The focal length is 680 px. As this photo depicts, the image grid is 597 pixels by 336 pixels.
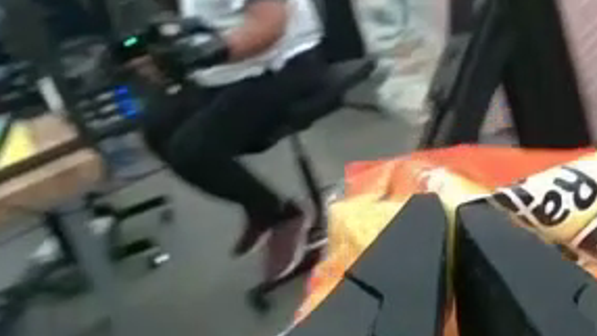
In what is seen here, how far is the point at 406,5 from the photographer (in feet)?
11.618

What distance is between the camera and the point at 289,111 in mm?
2064

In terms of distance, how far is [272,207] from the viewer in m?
2.181

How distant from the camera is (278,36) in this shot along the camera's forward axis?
1.962 m

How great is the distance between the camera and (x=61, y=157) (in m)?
1.401

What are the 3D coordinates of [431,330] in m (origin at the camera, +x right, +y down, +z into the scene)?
(0.013, 0.015, 0.065)

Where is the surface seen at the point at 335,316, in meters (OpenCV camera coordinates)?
(0.004, 0.014, 0.068)

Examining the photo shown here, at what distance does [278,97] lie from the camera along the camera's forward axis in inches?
79.96

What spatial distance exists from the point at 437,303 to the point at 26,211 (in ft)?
4.490

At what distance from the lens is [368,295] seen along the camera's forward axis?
71 millimetres

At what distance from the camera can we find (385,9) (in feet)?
11.667

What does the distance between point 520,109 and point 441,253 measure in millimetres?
310

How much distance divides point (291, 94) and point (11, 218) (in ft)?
3.042

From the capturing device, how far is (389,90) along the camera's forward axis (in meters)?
3.557

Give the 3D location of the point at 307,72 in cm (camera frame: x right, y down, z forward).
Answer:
(3.2, -29.4, 206.1)
